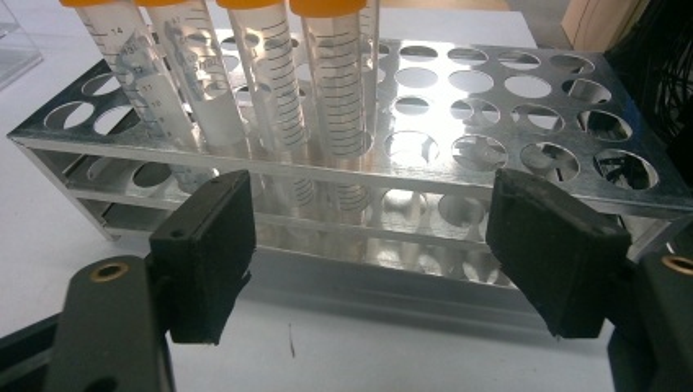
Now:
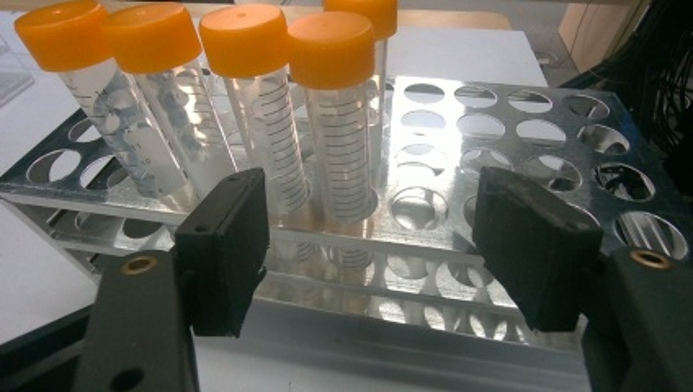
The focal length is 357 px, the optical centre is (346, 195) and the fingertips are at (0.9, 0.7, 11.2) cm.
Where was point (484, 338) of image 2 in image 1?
[477, 283]
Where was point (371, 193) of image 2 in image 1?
[366, 134]
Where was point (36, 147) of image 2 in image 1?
[52, 100]
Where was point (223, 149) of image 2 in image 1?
[226, 88]
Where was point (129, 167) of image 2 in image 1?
[140, 108]
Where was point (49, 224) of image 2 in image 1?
[65, 175]
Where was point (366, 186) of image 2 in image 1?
[361, 124]
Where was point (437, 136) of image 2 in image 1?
[429, 88]
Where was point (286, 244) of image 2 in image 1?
[286, 182]
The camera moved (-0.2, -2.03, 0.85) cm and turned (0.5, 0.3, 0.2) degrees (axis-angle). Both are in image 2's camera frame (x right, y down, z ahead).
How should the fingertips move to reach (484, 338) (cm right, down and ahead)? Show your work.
In image 1: (477, 283)
Lens distortion: small
Without the rotation = (477, 283) rotated by (-0.5, -0.3, -0.2) degrees = (475, 286)
Parallax in y = 286 - 338 = -52 px
Pixels from centre = 286 - 195 = 91 px
Depth = (focal length * move down - pixels from centre * move ahead) / parallax = (357 * (-2.03) - 91 * 0.85) / (-52) = (-724.71 - 77.35) / (-52) = -802.06 / (-52) = 15.4 cm
Right of the camera = (x - centre x) * depth / focal length = (484 - 346) * 15.4 / 357 = 6.0 cm
Down from the camera = (y - centre y) * depth / focal length = (338 - 195) * 15.4 / 357 = 6.2 cm
Offset = (right, down, depth) - fingertips = (6.0, 6.2, 15.4) - (0.9, 0.7, 11.2) = (5.1, 5.5, 4.2) cm
If I closed now, would that point be between the fingertips? no
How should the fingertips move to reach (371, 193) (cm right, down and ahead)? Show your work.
In image 1: (366, 134)
Lens distortion: small
Without the rotation = (366, 134) rotated by (-0.5, -0.3, -0.2) degrees = (364, 137)
Parallax in y = 137 - 193 = -56 px
Pixels from centre = 137 - 195 = -58 px
Depth = (focal length * move down - pixels from centre * move ahead) / parallax = (357 * (-2.03) - (-58) * 0.85) / (-56) = (-724.71 - (-49.3)) / (-56) = -675.41 / (-56) = 12.1 cm
Right of the camera = (x - centre x) * depth / focal length = (371 - 346) * 12.1 / 357 = 0.8 cm
Down from the camera = (y - centre y) * depth / focal length = (193 - 195) * 12.1 / 357 = -0.1 cm
Offset = (right, down, depth) - fingertips = (0.8, -0.1, 12.1) - (0.9, 0.7, 11.2) = (-0.1, -0.8, 0.9) cm
If I closed now, would that point be between the fingertips? maybe
